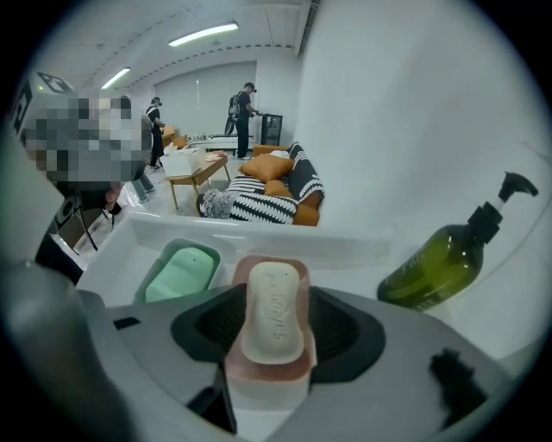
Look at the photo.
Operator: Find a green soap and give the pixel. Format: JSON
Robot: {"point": [181, 273]}
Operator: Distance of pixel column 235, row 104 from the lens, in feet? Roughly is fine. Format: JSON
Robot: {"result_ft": 6}
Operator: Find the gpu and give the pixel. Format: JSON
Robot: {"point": null}
